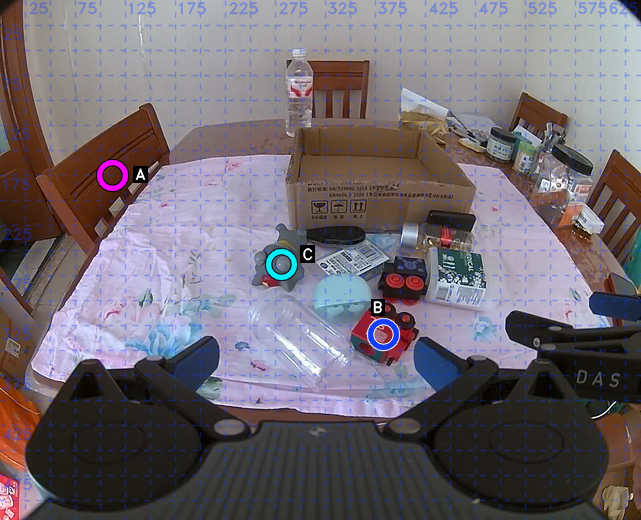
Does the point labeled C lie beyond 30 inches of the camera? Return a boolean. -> False
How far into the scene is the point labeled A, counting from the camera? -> About 20.4 inches.
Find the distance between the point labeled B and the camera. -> About 10.0 inches.
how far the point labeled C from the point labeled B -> About 5.0 inches.
